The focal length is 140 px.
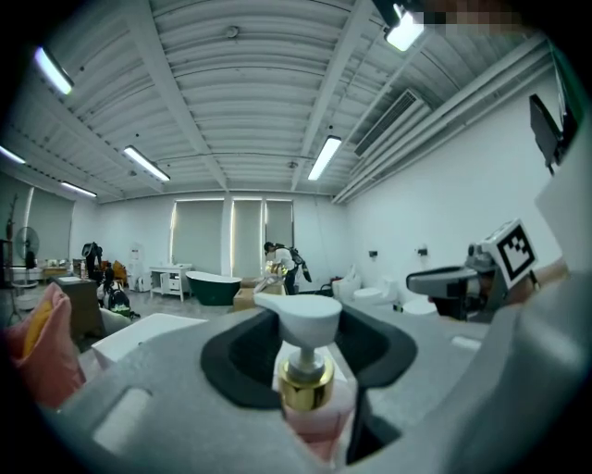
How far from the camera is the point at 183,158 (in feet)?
6.664

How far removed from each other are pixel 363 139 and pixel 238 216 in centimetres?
325.0

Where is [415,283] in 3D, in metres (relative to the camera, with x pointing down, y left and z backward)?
(0.070, -0.155, -0.154)

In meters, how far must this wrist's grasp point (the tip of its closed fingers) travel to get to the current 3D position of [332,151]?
2.179

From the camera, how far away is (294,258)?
8.891ft

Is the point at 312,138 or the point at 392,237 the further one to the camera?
the point at 392,237

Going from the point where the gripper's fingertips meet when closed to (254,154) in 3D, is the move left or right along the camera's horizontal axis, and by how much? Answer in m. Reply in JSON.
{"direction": "left", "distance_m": 0.764}

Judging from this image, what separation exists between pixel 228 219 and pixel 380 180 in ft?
11.815

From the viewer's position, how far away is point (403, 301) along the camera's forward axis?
197.1 centimetres

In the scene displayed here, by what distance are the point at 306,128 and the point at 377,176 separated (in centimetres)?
174.7

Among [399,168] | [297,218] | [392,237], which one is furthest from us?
[297,218]

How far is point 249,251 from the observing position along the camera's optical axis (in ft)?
11.229

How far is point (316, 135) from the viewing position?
194.1cm

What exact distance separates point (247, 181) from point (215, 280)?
2408 mm

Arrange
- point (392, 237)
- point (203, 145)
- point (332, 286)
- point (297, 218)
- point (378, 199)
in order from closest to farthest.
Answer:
point (203, 145) → point (392, 237) → point (378, 199) → point (332, 286) → point (297, 218)

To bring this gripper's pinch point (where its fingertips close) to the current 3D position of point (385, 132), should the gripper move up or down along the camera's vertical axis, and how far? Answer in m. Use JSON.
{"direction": "up", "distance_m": 1.395}

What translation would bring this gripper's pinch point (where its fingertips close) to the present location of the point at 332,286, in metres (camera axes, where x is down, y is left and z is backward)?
(1.193, -0.707, -2.975)

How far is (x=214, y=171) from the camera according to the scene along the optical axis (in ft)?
7.771

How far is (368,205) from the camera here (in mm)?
3060

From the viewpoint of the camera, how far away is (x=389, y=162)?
1.917m

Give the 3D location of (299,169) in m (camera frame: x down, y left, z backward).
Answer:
(-1.238, 0.046, -2.625)

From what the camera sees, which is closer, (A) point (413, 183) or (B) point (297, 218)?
(A) point (413, 183)

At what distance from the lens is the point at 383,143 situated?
1737 millimetres

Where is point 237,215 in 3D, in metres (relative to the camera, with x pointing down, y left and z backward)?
(-0.459, 1.689, -3.481)

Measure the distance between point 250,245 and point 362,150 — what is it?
10.420ft

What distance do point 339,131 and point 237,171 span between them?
7.343ft

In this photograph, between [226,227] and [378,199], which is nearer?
[378,199]
